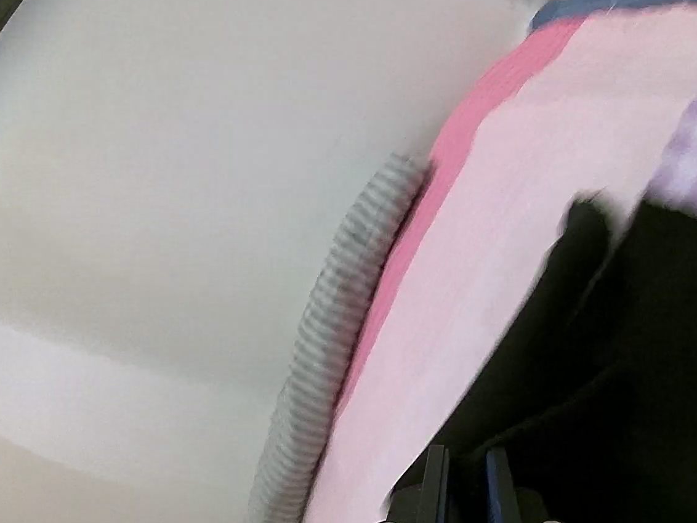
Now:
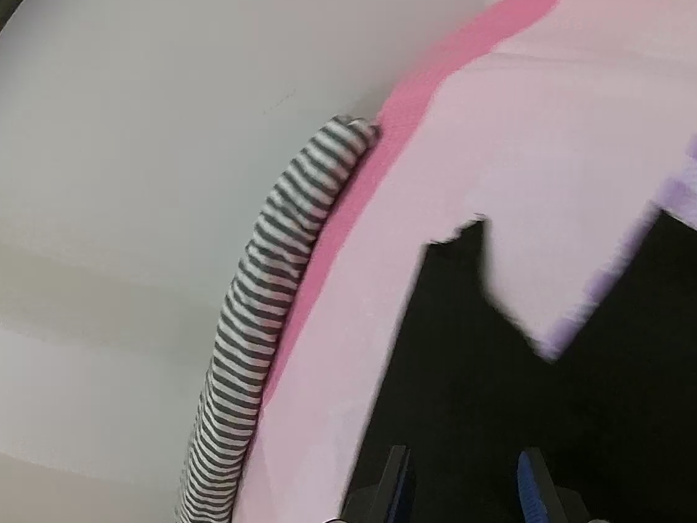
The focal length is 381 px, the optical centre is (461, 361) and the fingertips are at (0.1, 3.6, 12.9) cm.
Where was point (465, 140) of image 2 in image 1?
[504, 166]
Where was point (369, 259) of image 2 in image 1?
[433, 271]
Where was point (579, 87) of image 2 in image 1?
[586, 111]
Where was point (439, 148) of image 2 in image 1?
[485, 174]
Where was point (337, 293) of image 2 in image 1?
[405, 306]
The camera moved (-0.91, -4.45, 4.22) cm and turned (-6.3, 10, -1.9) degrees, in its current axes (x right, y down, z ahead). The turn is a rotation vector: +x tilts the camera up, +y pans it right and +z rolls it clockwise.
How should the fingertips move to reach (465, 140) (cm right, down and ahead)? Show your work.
In image 1: (504, 166)
Lens distortion: noticeable, but triangulation still works here
Without the rotation = (504, 166) rotated by (6.3, -10, 1.9) degrees = (445, 112)
Shift in y = 112 - 140 = -28 px
Pixels from centre = 112 - 361 = -249 px
Depth = (focal length * move down - pixels from centre * move ahead) / shift = (381 * (-4.45) - (-249) * 4.22) / (-28) = (-1695.45 - (-1050.78)) / (-28) = -644.67 / (-28) = 23.0 cm
Right of the camera ~ 0.3 cm
Down from the camera ~ -15.3 cm
From the fingertips = (right, down, depth) - fingertips = (0.3, -15.3, 23.0) - (0.1, 3.6, 12.9) = (0.2, -18.9, 10.1) cm
Would the fingertips close on that exact spot? no
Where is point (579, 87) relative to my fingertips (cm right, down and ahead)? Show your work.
In image 1: (586, 111)
Lens distortion: too large to triangulate
Estimated depth ~ 17.2 cm
Right of the camera ~ 6.9 cm
Down from the camera ~ -16.1 cm
From the fingertips = (right, down, depth) - fingertips = (6.9, -16.1, 17.2) - (0.1, 3.6, 12.9) = (6.8, -19.7, 4.3) cm
Would the fingertips close on that exact spot? no
